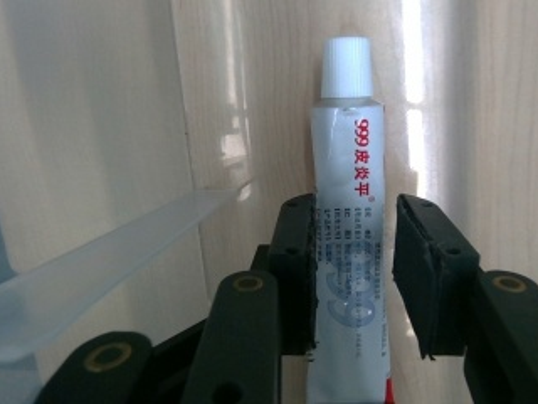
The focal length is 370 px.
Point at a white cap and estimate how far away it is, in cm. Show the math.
Pixel: (347, 83)
Edges: (347, 37), (347, 96)
Size in the image = 96 - 37 = 59 px
Actual size ≈ 1.4 cm
Depth = focal length * actual size / size in the image = 370 * 1.4 / 59 = 8.8 cm
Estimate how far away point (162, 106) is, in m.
0.12
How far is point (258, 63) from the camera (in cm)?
11.8
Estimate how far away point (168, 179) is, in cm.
12.7
